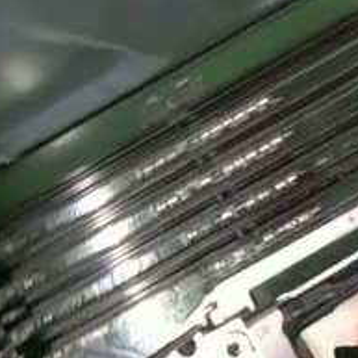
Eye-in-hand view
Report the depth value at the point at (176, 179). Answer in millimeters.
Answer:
191 mm
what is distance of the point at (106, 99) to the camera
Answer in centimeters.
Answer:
19.2 cm
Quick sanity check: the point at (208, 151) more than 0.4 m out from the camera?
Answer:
no
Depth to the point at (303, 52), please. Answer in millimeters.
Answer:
180 mm
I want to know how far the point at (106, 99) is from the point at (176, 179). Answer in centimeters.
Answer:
2.7 cm
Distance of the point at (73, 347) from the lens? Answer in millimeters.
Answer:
204 mm
